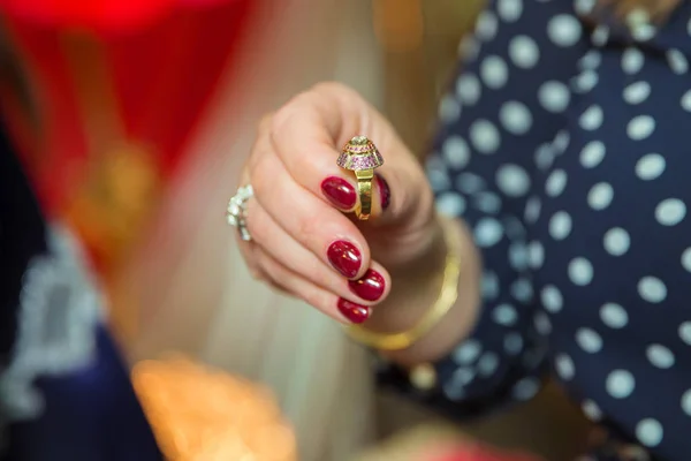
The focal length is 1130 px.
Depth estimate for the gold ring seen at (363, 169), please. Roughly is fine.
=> Somewhere near 38 cm.
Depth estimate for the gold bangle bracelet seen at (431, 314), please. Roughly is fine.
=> Somewhere near 52 cm.
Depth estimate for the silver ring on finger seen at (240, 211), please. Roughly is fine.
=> Somewhere near 45 cm.
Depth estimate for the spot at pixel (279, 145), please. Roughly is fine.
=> Somewhere near 43 cm.
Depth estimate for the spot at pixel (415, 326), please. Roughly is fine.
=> Somewhere near 51 cm.
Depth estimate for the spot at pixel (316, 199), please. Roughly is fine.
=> Somewhere near 42 cm.
